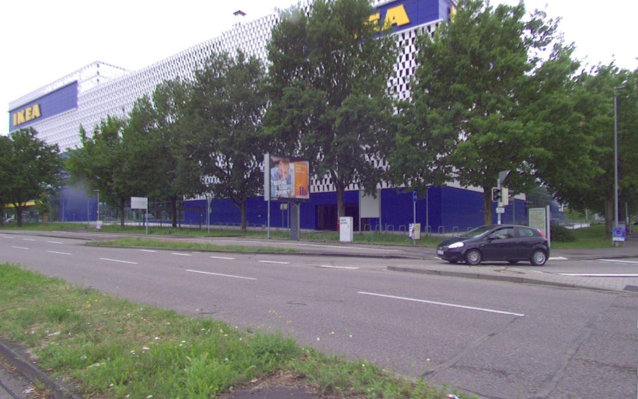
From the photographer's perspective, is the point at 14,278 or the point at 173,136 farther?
the point at 173,136

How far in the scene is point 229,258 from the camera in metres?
16.5

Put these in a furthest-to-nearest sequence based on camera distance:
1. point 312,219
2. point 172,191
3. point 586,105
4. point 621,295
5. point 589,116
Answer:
point 312,219 → point 172,191 → point 589,116 → point 586,105 → point 621,295

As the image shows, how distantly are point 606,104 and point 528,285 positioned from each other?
1866 centimetres

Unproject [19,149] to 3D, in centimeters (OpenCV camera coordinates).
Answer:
(-4502, -732, 6342)

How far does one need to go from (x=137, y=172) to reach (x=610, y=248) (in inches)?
1667

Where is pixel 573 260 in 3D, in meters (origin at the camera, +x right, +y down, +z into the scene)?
(10.75, 2.50, 17.57)

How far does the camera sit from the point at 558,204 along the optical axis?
4213 cm

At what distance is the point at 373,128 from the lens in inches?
1102

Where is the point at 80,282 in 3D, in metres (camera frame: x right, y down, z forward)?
(-5.43, 1.84, 9.54)

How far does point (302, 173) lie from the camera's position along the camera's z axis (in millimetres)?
27980

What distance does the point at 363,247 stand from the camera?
72.4 ft

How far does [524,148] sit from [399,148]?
6854mm

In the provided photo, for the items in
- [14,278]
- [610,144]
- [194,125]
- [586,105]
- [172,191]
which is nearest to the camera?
[14,278]

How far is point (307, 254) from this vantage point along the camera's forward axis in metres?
18.8

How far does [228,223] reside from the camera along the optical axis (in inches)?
2382

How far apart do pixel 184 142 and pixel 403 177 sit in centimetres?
2155

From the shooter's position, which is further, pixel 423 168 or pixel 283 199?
pixel 423 168

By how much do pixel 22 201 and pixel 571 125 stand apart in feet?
233

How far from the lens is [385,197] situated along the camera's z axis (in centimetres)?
4537

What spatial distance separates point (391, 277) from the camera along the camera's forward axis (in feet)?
33.0

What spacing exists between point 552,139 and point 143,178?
38.3 metres
